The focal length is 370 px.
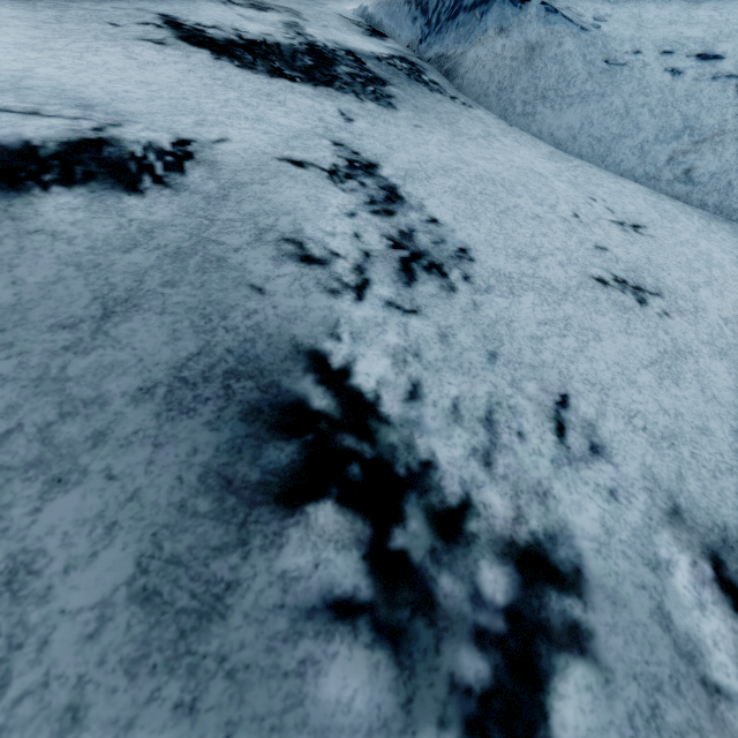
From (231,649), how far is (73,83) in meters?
1.63

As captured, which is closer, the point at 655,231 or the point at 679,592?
the point at 679,592

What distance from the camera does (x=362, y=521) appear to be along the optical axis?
556mm

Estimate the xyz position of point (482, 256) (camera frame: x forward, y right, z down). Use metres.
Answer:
(1.16, 0.36, -0.35)

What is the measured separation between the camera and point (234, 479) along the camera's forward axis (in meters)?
0.56

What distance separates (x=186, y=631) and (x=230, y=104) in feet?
5.37

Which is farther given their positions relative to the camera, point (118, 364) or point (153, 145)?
point (153, 145)

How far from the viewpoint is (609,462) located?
744 millimetres

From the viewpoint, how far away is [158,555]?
49cm

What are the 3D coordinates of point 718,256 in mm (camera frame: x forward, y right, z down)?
(1841, 1746, -561)

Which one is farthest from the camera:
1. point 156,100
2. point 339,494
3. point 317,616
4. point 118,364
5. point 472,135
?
point 472,135

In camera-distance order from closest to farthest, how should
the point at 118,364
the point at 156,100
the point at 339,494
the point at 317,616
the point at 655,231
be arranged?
the point at 317,616, the point at 339,494, the point at 118,364, the point at 156,100, the point at 655,231

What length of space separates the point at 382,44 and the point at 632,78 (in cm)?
192

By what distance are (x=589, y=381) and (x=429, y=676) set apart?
0.72 metres

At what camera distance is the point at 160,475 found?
0.55 m

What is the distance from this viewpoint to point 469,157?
1.87 meters

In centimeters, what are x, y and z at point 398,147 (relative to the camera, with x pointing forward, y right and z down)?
(163, 13, -98)

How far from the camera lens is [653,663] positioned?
533 millimetres

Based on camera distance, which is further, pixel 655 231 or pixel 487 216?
pixel 655 231

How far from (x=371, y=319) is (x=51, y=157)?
853 millimetres

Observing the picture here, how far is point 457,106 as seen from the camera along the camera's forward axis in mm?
2566

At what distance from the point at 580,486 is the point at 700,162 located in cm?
288

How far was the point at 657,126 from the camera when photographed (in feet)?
8.24
